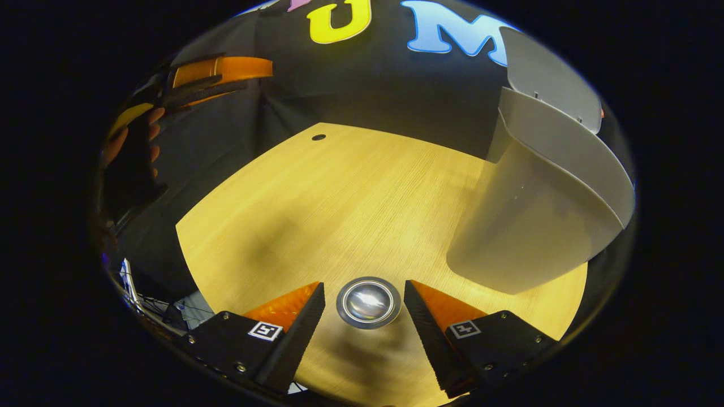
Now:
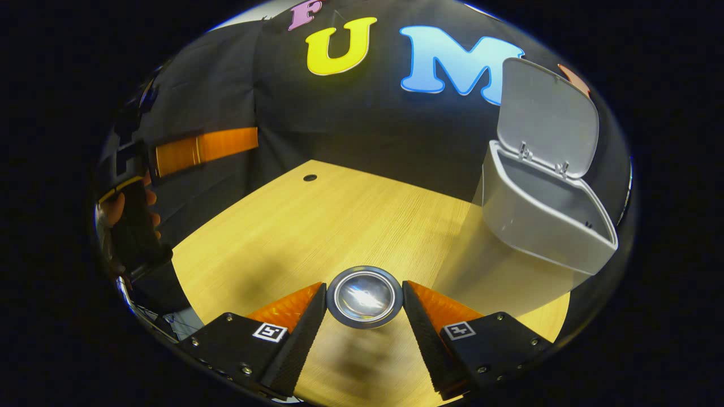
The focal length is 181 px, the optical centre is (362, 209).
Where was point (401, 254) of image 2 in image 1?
[416, 205]
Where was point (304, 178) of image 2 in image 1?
[313, 138]
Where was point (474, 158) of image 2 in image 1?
[487, 113]
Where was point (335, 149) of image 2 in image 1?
[343, 110]
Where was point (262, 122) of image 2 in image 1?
[268, 92]
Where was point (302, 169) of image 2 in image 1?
[310, 130]
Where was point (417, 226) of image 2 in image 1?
[432, 179]
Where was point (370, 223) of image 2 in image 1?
[382, 175]
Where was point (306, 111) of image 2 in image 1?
[312, 76]
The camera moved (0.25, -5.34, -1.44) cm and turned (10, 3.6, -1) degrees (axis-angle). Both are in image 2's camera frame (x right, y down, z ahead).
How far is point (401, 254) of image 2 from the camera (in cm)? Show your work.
Match in image 1: (416, 205)
Lens distortion: too large to triangulate
Depth ≈ 35.8 cm
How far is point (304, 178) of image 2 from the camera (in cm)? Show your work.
Match in image 1: (313, 138)
Lens distortion: too large to triangulate
Depth ≈ 61.2 cm
